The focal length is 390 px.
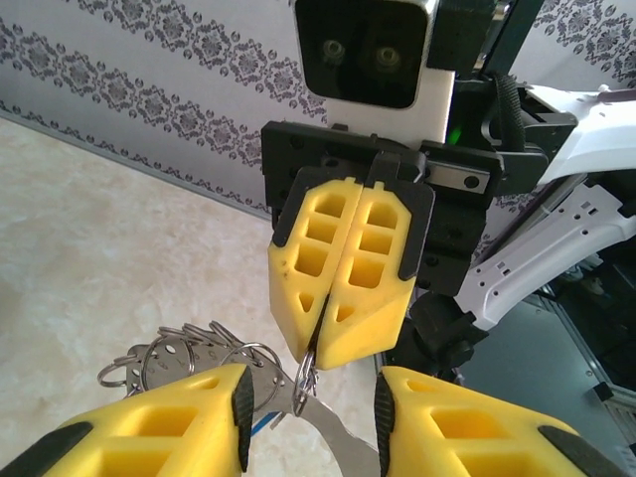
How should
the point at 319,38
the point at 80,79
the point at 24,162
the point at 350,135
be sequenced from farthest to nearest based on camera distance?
the point at 80,79 → the point at 24,162 → the point at 350,135 → the point at 319,38

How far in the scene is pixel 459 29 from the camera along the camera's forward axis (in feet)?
0.39

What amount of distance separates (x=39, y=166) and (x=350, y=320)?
58.6cm

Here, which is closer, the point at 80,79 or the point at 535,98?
the point at 535,98

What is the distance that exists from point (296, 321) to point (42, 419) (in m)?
0.33

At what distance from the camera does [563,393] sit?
699 mm

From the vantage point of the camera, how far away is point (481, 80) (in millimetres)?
219

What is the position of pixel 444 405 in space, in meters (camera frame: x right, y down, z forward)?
(0.024, 0.030, 0.071)

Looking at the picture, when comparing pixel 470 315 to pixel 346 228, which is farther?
pixel 470 315

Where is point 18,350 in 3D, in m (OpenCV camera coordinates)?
(-0.273, 0.101, 0.360)

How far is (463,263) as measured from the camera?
177mm

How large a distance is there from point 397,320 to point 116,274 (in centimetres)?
42.7

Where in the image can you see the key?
[264, 423]

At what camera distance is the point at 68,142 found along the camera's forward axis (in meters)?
0.61

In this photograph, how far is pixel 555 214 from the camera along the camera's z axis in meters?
0.43

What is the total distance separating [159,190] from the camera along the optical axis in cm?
61.5

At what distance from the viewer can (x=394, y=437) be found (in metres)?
0.08

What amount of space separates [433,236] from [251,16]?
52.6cm
